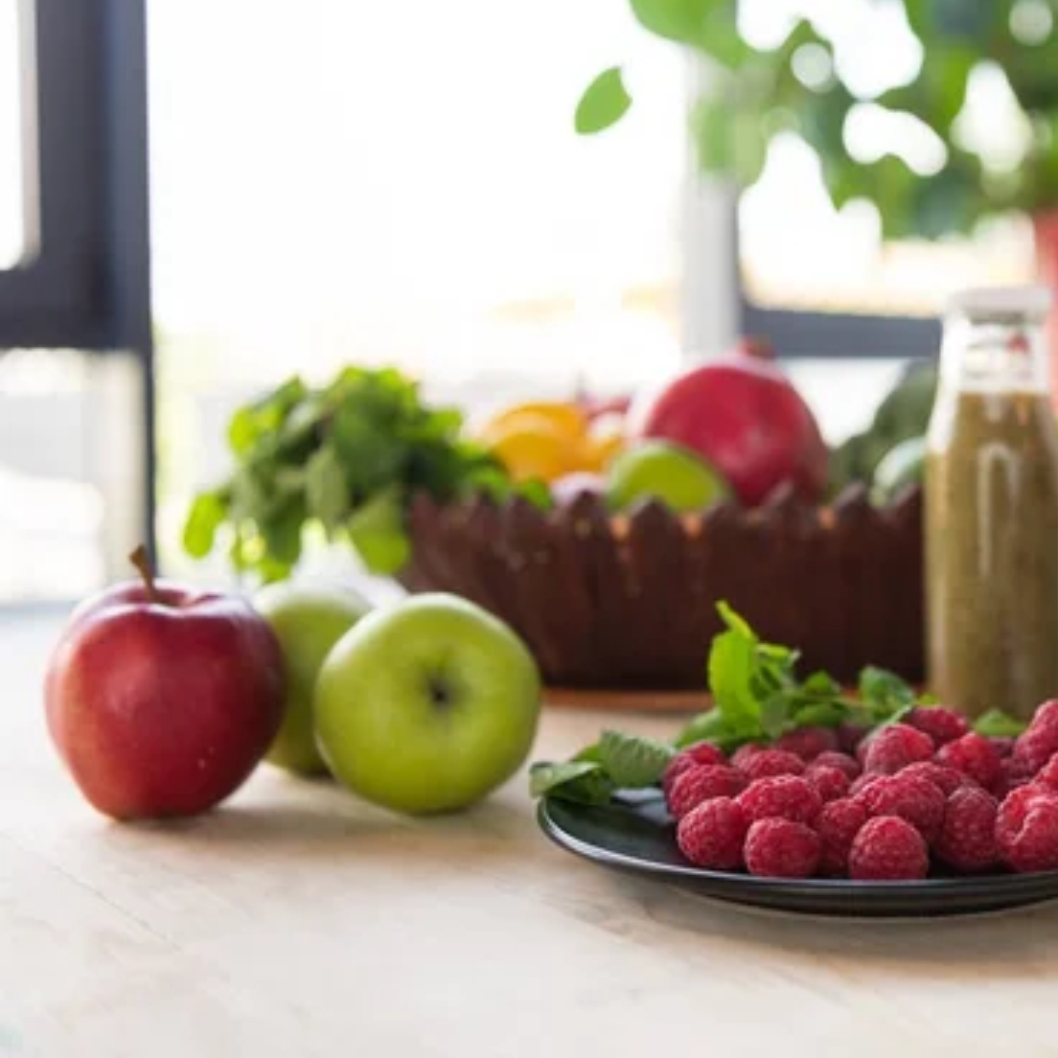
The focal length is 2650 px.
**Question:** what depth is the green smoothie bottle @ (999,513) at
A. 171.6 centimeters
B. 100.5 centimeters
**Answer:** B. 100.5 centimeters

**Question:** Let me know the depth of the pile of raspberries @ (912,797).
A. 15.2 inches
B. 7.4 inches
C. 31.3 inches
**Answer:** C. 31.3 inches

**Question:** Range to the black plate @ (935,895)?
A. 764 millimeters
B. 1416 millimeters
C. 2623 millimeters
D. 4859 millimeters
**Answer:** A. 764 millimeters

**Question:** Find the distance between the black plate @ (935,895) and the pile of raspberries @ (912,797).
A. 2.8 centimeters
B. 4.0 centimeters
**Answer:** B. 4.0 centimeters

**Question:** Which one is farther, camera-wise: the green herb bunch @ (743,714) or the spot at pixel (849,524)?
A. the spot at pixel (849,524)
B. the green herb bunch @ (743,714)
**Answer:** A. the spot at pixel (849,524)

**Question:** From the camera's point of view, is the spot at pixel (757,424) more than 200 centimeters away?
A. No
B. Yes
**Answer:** A. No

